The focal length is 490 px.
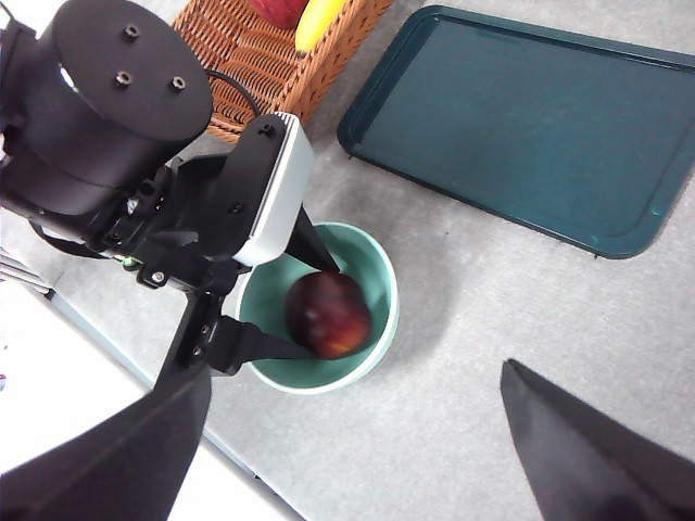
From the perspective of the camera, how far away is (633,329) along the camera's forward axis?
307mm

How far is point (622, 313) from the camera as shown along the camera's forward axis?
0.31 m

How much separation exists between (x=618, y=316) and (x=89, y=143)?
0.30 meters

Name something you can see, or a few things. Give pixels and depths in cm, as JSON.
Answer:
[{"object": "dark teal tray", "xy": [521, 119], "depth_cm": 38.4}]

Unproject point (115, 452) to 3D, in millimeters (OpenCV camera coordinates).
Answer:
(-40, 32, 82)

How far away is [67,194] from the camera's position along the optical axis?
190 millimetres

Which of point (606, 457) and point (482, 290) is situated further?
point (482, 290)

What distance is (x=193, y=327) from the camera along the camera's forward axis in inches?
10.13

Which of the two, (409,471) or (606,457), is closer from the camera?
(606,457)

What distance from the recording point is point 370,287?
0.36m

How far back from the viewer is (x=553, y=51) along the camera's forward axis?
0.40m

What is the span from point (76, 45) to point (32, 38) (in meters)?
0.03

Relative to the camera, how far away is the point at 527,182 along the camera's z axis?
363 mm

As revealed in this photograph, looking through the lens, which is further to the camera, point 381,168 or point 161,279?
point 381,168

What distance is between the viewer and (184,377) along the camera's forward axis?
0.11m

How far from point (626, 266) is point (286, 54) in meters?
0.37

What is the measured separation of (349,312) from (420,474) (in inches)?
4.56

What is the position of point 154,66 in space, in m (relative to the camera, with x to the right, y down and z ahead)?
(-0.073, -0.070, 0.179)
